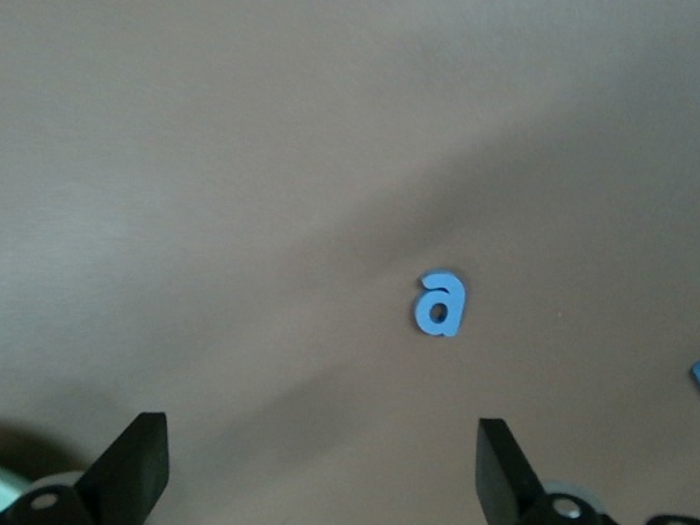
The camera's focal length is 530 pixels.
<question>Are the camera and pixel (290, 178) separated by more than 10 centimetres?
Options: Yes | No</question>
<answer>Yes</answer>
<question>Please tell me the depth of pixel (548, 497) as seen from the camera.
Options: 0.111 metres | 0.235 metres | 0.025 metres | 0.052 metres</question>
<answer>0.111 metres</answer>
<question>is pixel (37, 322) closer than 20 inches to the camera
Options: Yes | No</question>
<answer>Yes</answer>
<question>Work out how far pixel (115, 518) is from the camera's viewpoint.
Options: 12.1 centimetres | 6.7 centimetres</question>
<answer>12.1 centimetres</answer>
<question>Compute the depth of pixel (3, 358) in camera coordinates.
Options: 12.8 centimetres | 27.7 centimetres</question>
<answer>27.7 centimetres</answer>
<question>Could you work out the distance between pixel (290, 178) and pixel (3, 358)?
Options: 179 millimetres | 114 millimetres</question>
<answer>179 millimetres</answer>
